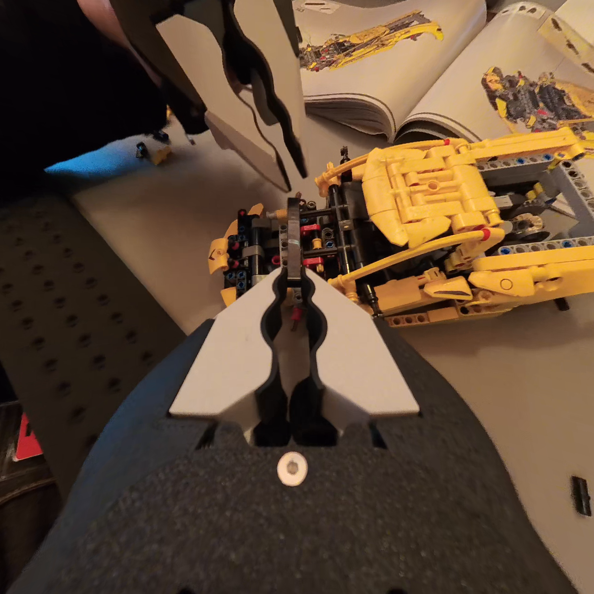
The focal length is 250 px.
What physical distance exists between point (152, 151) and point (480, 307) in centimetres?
34.5

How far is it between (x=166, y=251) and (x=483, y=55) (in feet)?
1.094

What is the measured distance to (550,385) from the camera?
152 millimetres

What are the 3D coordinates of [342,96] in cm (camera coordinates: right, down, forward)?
(4.3, -18.8, 23.5)

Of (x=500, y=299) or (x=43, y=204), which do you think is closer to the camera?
(x=500, y=299)

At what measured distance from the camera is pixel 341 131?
0.255 metres

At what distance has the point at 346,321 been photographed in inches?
3.70

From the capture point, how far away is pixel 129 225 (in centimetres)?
24.1

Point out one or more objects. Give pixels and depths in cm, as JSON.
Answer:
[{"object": "open manual", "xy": [402, 106], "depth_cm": 22.8}, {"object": "long black beam", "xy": [293, 244], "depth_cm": 14.6}]

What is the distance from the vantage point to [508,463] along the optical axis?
0.140 m

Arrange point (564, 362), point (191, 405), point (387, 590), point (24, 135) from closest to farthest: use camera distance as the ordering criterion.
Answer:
point (387, 590), point (191, 405), point (564, 362), point (24, 135)

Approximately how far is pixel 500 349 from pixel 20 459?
1.172 ft

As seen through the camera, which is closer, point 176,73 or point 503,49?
point 176,73

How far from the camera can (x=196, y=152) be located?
10.56 inches

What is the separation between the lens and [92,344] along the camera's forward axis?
172 millimetres

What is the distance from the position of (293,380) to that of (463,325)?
0.122 metres

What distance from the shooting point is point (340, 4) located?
13.31 inches

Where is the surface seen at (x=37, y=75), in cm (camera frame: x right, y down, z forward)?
(-19.4, -16.5, 18.6)
